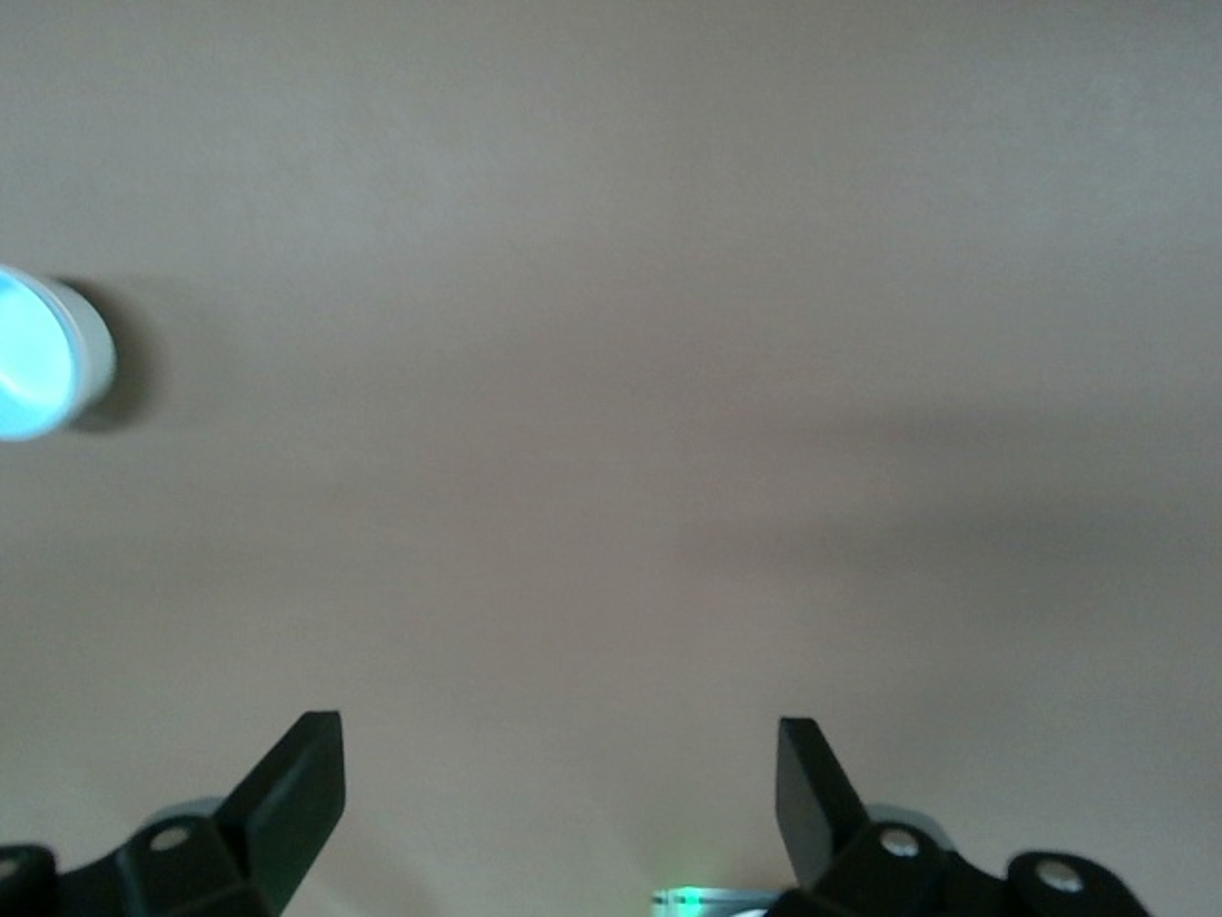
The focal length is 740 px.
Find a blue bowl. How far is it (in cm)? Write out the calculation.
Pixel: (27, 356)
Opposite edges: (58, 283), (58, 428)
Size in pixels = 428 − 283 = 145 px
Real size ≈ 10.7 cm
Depth = focal length × real size / size in pixels = 740 × 10.7 / 145 = 54.6 cm
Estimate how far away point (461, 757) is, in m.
0.65
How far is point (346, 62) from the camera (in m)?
0.51
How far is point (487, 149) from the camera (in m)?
0.52
